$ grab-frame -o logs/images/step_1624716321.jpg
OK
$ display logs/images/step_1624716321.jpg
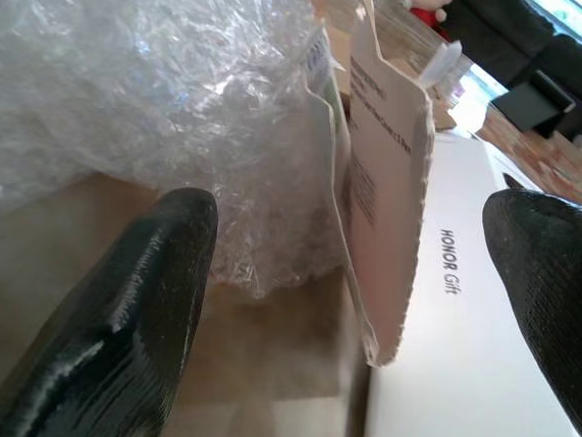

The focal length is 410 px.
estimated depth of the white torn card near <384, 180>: 11 centimeters
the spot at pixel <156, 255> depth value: 7 centimeters
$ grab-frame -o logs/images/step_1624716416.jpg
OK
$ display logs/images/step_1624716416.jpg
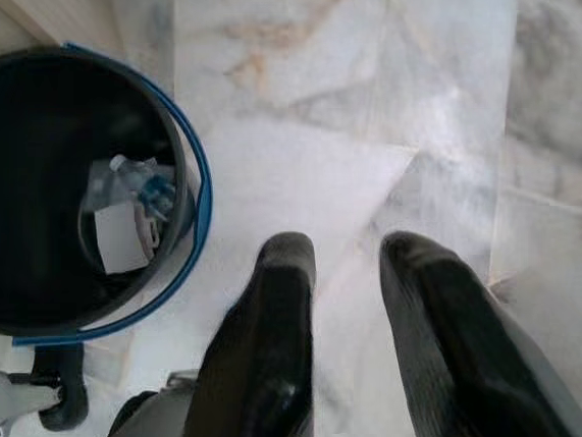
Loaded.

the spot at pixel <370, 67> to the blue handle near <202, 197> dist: 39 centimeters
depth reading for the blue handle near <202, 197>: 50 centimeters
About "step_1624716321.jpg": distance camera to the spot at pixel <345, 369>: 12 centimeters
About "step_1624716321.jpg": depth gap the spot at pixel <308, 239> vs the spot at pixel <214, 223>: 3 centimeters
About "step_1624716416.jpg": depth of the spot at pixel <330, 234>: 67 centimeters
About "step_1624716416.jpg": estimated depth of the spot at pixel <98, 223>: 64 centimeters
